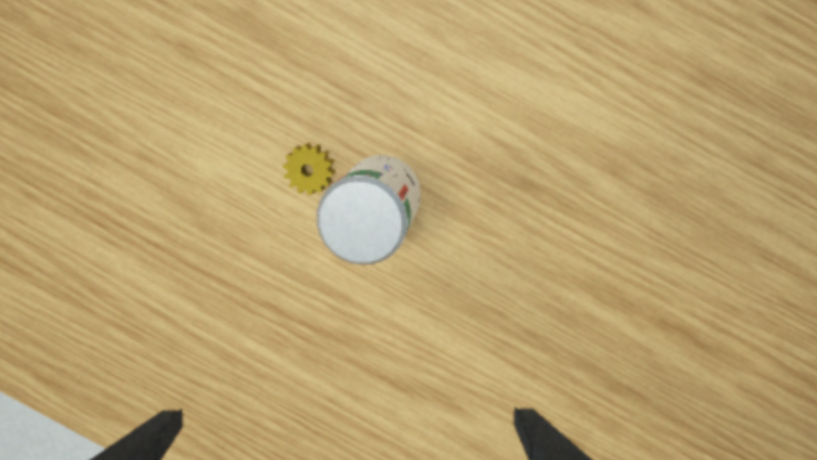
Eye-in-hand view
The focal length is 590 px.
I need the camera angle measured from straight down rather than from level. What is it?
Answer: About 18 deg.
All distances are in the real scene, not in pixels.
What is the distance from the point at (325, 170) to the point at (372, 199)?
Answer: About 113 mm.
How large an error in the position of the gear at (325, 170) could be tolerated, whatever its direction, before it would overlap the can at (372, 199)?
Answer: About 13 mm.
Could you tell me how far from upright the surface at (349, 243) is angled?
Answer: About 90 deg.
